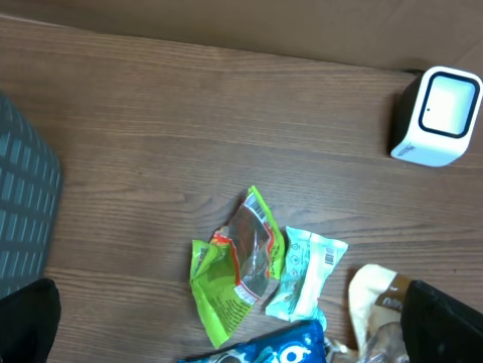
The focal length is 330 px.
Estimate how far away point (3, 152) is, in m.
0.302
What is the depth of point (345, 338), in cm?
44.7
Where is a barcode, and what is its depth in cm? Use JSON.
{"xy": [251, 203], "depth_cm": 43.3}
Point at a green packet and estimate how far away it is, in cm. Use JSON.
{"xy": [237, 261], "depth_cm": 40.8}
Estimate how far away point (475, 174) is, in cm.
51.6
